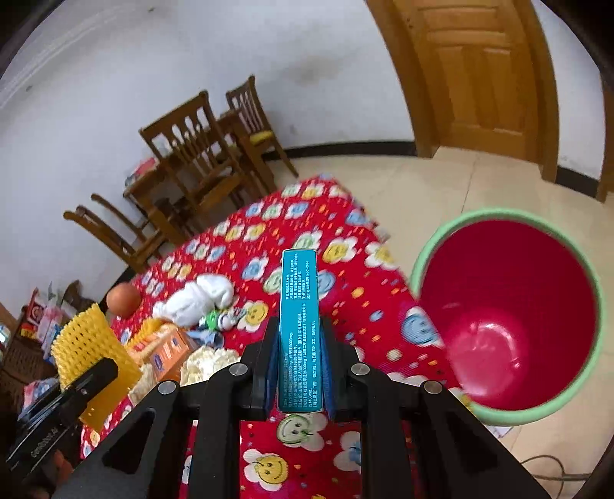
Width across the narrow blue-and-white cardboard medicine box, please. 2.0 cm
